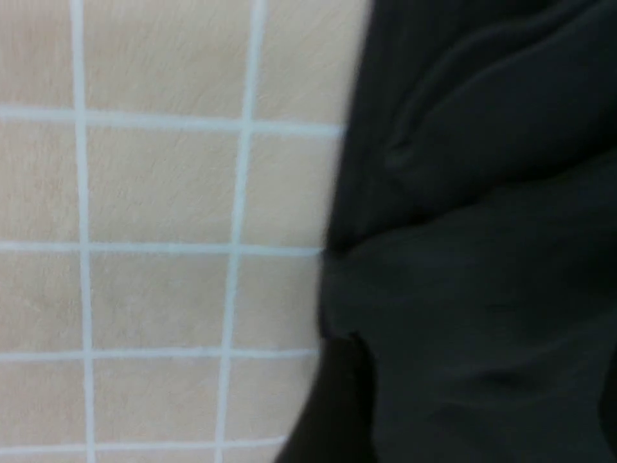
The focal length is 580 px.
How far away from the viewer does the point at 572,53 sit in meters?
0.169

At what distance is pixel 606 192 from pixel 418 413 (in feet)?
0.343

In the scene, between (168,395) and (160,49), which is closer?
(160,49)

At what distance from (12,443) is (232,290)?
0.097 meters

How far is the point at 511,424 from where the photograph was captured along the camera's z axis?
24.0 cm

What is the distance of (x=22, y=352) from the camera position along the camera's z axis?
18.3 cm

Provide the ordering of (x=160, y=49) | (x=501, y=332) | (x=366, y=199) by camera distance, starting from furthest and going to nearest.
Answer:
(x=501, y=332)
(x=366, y=199)
(x=160, y=49)

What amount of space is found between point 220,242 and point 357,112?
0.186ft

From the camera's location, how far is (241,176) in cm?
17.1

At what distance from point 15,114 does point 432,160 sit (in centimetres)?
11.5

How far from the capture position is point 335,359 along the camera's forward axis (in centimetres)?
10.4

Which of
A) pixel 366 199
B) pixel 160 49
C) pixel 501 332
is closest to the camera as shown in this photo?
pixel 160 49

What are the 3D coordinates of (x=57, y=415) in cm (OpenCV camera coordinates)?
(-8.7, 6.4, 19.7)

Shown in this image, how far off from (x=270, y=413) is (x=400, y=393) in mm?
49

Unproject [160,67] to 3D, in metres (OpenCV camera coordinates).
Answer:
(-0.039, -0.043, 0.151)

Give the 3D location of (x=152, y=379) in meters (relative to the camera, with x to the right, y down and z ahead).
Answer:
(-0.054, 0.051, 0.198)

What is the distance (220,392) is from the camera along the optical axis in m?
0.206

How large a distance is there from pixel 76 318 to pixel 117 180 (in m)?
0.050

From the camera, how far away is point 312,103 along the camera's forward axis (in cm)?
16.4

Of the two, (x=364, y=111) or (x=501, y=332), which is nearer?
(x=364, y=111)

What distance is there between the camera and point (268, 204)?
17.7 cm

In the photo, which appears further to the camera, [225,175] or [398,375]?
[398,375]

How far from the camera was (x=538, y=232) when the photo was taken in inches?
7.67
